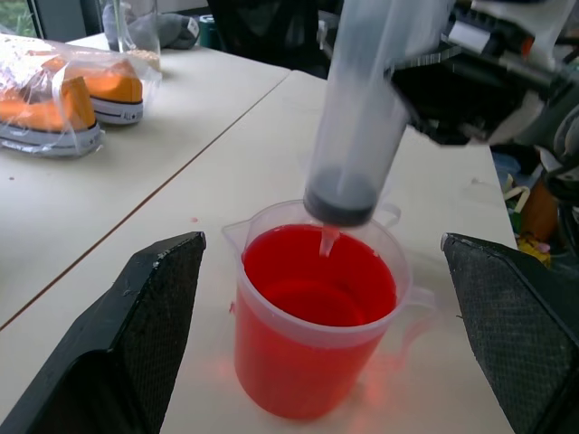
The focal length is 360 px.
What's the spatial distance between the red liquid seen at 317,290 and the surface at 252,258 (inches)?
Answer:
The red liquid seen at 317,290 and the surface at 252,258 are 2.3 in apart.
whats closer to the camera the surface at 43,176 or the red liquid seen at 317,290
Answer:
Looking at the surface at 43,176 and the red liquid seen at 317,290, the camera sits closer to the red liquid seen at 317,290.
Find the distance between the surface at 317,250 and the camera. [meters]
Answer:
The surface at 317,250 appears at a camera distance of 0.225 m.
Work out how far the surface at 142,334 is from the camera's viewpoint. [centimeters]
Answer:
The surface at 142,334 is at a depth of 6.4 cm.
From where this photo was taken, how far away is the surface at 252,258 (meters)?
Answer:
The surface at 252,258 lies at roughly 0.197 m from the camera.
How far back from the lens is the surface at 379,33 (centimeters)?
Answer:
The camera sees the surface at 379,33 at a depth of 13.2 cm.
